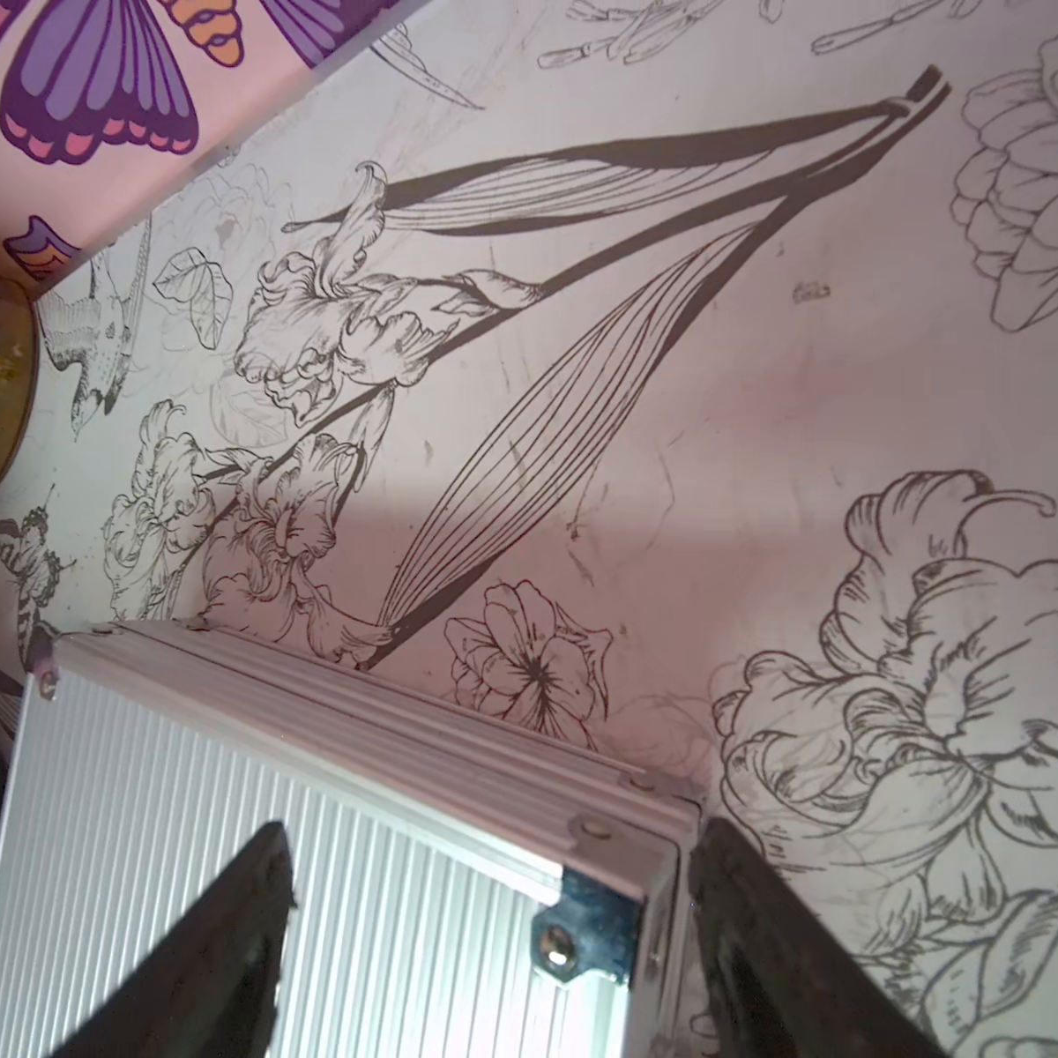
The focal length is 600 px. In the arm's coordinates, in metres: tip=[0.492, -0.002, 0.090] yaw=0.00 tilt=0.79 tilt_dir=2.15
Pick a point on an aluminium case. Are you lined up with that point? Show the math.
Aluminium case: at (172, 779)
Spot straight below the gripper: (626, 768)
Error right in the image ≈ -0.112 m
Error up in the image ≈ -0.006 m
Image right, in the arm's axes = (cos(yaw), sin(yaw)) = (cos(0.00), sin(0.00)) = (1.000, 0.000)
Image up, in the arm's axes = (-sin(yaw), cos(yaw)) = (0.000, 1.000)
Move = error right · image right + error up · image up = -0.112 · (1.000, 0.000) + (-0.006) · (0.000, 1.000) = (-0.112, -0.006) m
Goal = tip + move = (0.492, -0.002) + (-0.112, -0.006) = (0.380, -0.008) m
Distance to move = √((-0.112)² + (-0.006)²) = 0.112 m
Lined up (within 0.02 m)? 0.112 ≥ 0.02, so no
